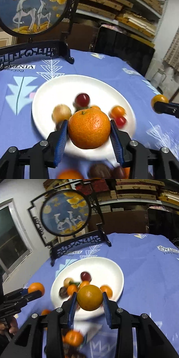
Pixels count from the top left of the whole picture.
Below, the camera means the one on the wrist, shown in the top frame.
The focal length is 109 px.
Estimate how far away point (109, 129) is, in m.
0.107
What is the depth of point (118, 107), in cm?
27.5
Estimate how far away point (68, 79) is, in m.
0.330
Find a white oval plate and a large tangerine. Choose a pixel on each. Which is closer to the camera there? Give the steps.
White oval plate: pixel (61, 85), depth ≈ 31.2 cm
Large tangerine: pixel (89, 128), depth ≈ 9.7 cm
Comparison: 9.7 < 31.2
Closer: large tangerine
